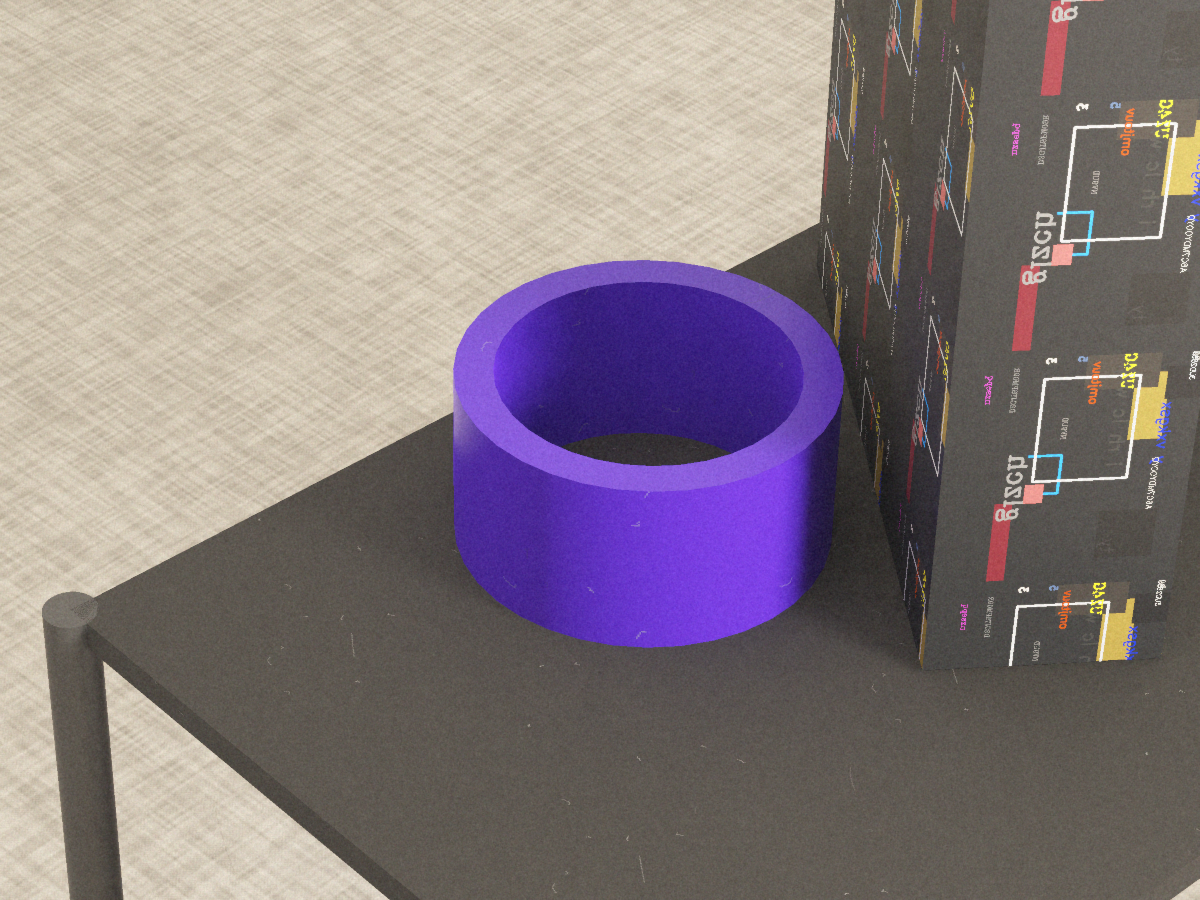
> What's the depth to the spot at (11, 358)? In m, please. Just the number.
1.48
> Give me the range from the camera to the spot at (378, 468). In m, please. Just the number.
0.92
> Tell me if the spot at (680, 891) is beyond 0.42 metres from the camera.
Yep
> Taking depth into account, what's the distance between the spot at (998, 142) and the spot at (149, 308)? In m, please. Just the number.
0.79
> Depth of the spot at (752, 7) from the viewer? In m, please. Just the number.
1.72
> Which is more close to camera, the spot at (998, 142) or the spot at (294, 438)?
spot at (998, 142)
